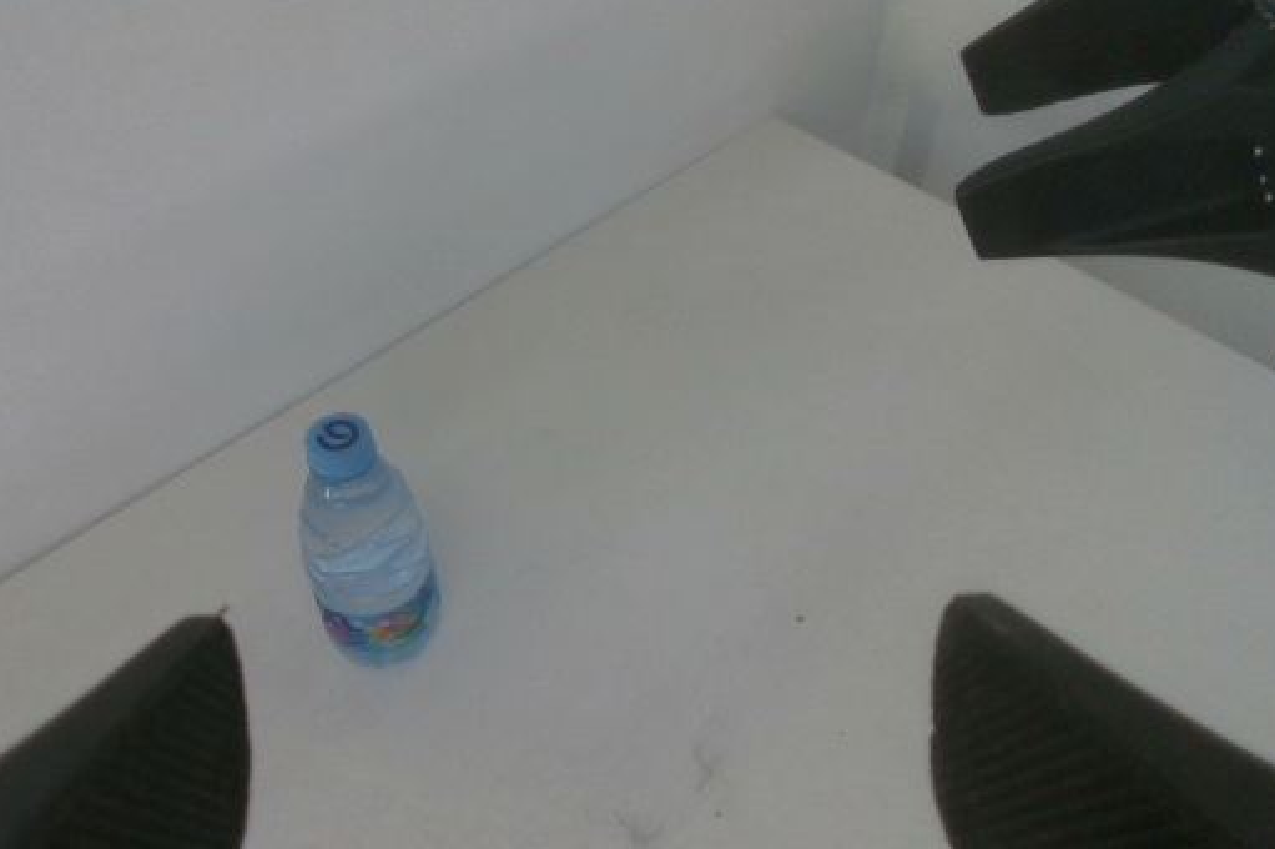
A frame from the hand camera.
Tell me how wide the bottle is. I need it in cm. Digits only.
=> 6.2
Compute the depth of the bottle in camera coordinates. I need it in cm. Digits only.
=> 54.2
